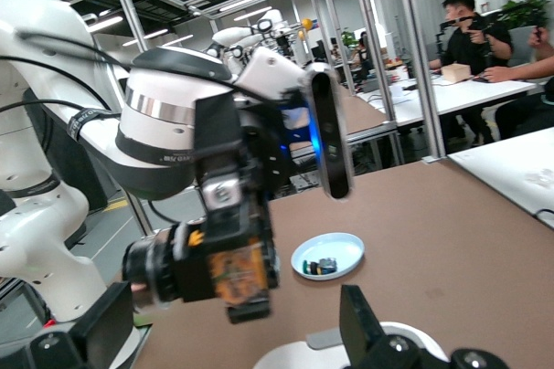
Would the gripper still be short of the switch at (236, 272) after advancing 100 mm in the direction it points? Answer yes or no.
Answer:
No.
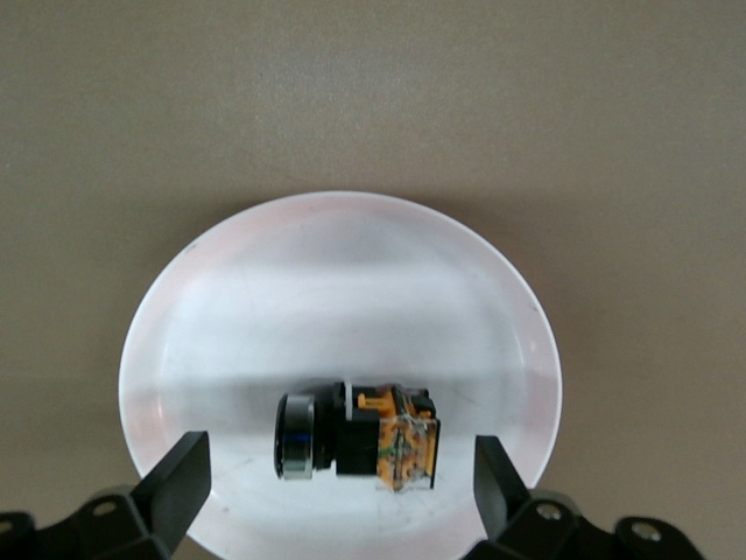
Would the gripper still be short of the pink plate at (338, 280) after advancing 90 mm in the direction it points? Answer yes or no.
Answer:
No.
